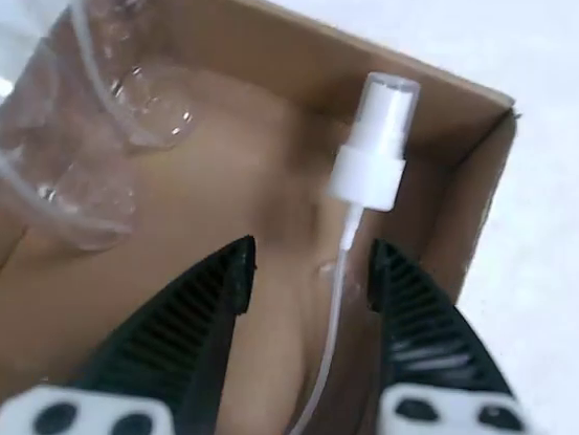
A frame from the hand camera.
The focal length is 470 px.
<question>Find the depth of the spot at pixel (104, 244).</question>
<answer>19.4 centimeters.</answer>
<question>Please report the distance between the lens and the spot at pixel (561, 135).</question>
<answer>21.1 centimeters.</answer>
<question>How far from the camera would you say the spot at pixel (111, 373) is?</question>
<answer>8.6 centimeters.</answer>
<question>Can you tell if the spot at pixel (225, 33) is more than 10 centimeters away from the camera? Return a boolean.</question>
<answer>True</answer>
